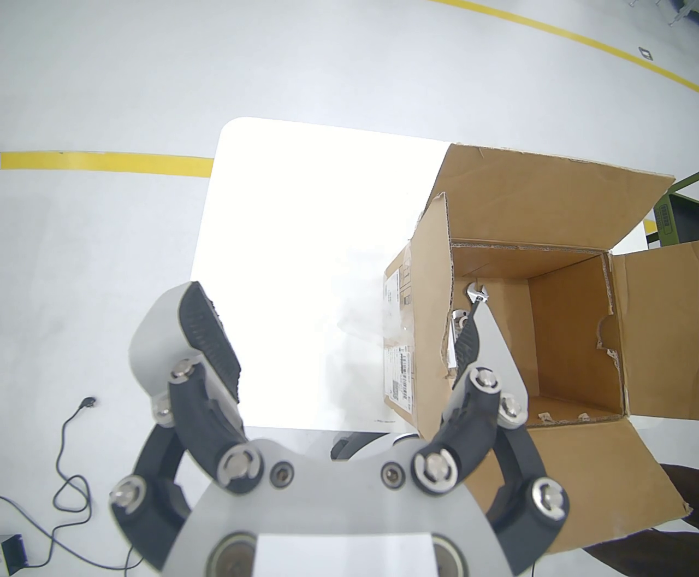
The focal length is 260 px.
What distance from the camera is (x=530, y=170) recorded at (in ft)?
0.857

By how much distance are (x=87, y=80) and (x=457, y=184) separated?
79.20 inches

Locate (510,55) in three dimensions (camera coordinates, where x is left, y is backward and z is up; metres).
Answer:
(-1.073, -1.494, 1.477)

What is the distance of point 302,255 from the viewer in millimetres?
489

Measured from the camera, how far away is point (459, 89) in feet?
4.562

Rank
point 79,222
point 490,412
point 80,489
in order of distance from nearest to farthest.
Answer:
1. point 490,412
2. point 80,489
3. point 79,222

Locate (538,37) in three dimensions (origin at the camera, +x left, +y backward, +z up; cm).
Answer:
(-134.7, -156.4, 172.2)

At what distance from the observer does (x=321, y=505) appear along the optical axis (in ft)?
0.175

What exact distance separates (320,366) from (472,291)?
321mm

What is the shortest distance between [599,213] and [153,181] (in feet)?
4.909

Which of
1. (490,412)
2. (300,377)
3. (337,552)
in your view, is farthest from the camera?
(300,377)

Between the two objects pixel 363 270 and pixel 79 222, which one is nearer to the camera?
pixel 363 270

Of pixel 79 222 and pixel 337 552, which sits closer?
pixel 337 552

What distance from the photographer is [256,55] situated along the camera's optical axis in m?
1.331

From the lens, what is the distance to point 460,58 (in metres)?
1.446

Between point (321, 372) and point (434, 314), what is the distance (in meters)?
0.269

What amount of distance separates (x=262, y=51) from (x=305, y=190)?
142.1 cm

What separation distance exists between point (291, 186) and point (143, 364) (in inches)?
19.48

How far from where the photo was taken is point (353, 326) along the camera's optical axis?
47.2 centimetres

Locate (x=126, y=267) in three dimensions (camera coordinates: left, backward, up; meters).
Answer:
(0.888, -1.054, 0.102)

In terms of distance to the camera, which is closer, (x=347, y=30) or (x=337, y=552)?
(x=337, y=552)

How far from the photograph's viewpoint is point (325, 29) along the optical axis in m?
1.409

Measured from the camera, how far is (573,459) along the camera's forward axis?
274mm
